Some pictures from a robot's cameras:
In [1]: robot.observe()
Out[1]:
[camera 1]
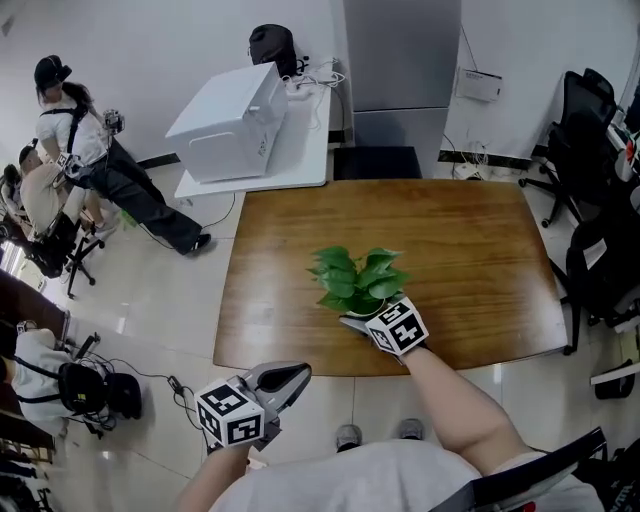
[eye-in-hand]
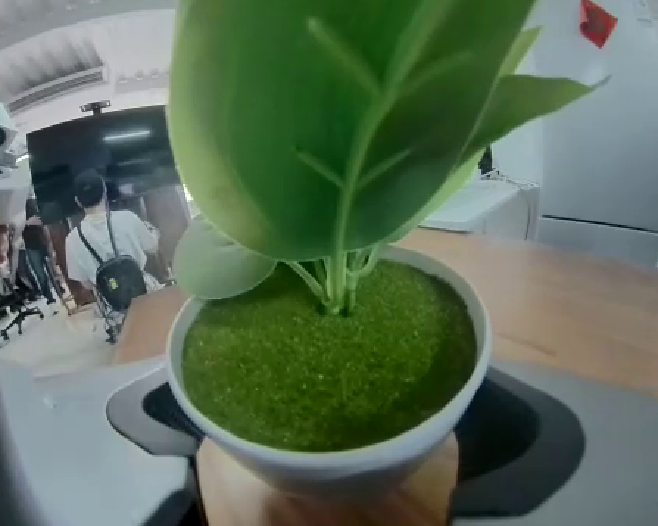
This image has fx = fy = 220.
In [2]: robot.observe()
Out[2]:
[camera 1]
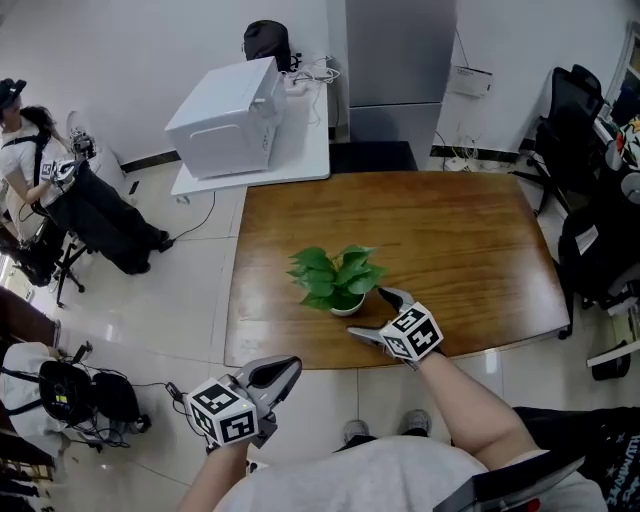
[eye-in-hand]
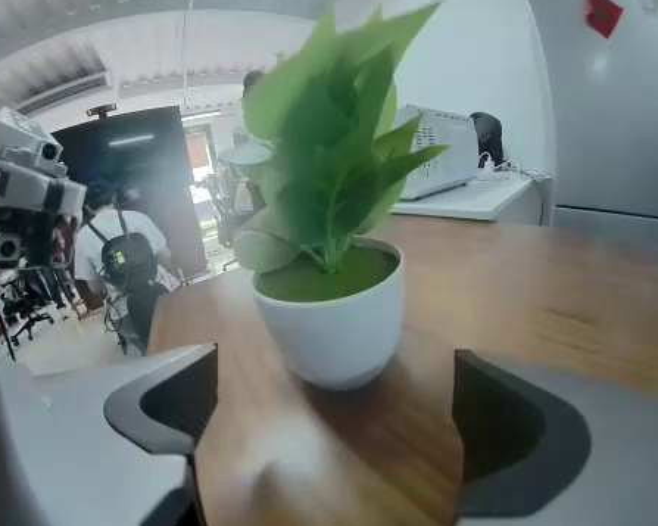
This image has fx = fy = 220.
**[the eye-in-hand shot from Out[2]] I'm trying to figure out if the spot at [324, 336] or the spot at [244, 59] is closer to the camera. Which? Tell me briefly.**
Closer: the spot at [324, 336]

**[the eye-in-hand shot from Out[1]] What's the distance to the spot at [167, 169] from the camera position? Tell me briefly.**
1.540 m.

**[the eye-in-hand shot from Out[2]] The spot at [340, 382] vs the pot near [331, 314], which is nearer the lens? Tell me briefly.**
Closer: the pot near [331, 314]

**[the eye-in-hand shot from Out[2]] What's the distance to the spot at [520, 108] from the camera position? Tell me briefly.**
Its depth is about 0.843 m.

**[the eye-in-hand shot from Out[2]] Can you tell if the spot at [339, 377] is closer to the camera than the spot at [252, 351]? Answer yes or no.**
Yes

